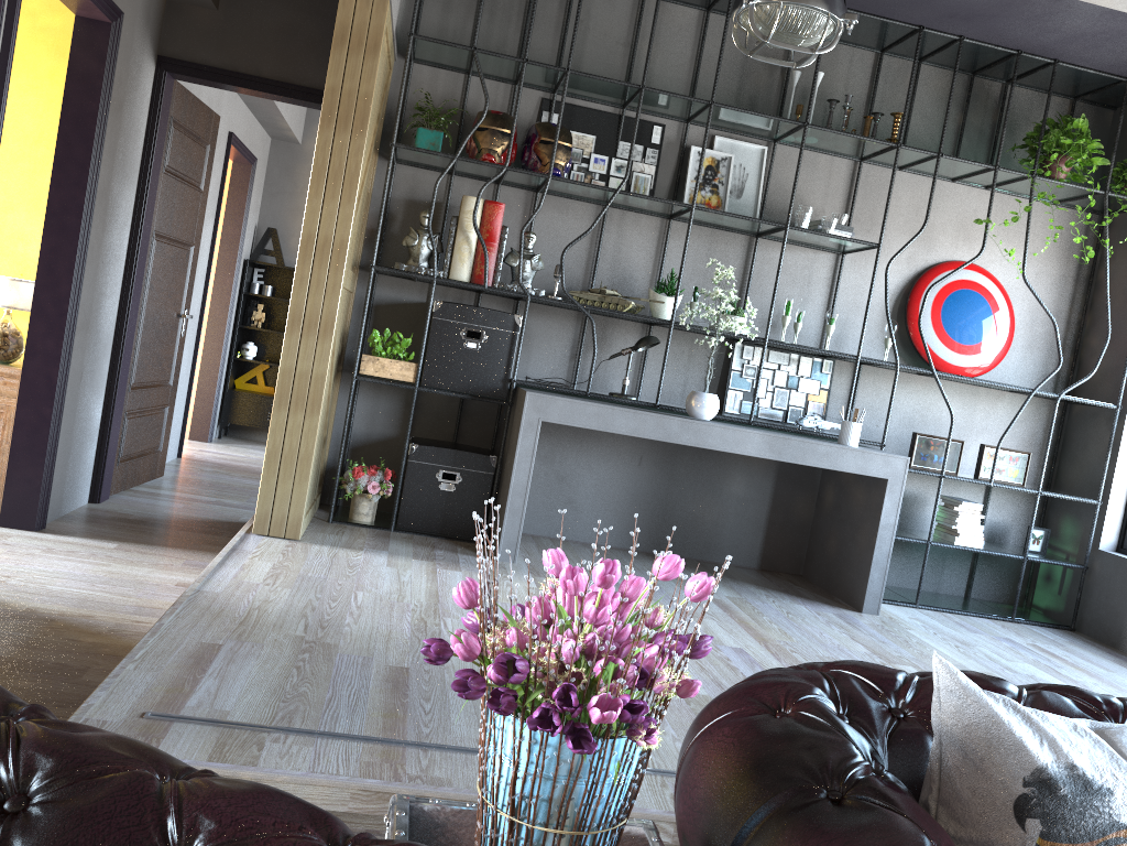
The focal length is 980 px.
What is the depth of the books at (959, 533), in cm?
594.7
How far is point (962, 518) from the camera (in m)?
5.946
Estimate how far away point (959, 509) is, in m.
5.938
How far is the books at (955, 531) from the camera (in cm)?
594.6
